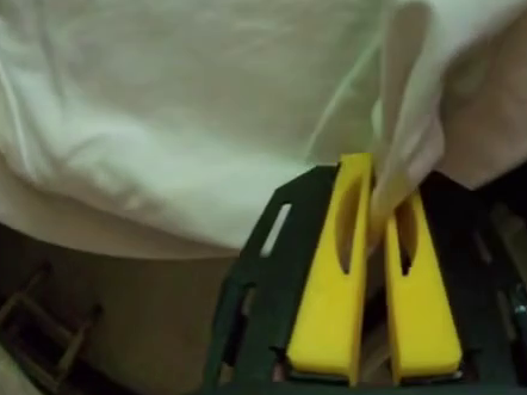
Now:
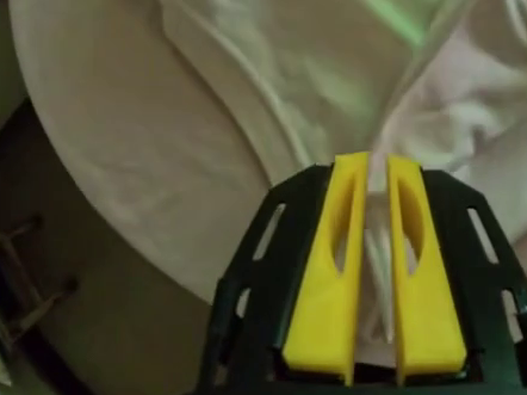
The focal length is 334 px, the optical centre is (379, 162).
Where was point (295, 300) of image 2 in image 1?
on the gripper
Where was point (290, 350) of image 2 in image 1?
on the gripper
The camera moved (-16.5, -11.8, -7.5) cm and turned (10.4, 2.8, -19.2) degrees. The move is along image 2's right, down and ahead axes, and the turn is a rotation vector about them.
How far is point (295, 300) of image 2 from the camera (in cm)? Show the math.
Same point in image 1: it moves with the camera, so can't triangulate
Depth by eye ≈ 7.1 cm
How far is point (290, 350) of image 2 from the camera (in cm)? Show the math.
Same point in image 1: it moves with the camera, so can't triangulate
Depth by eye ≈ 6.2 cm
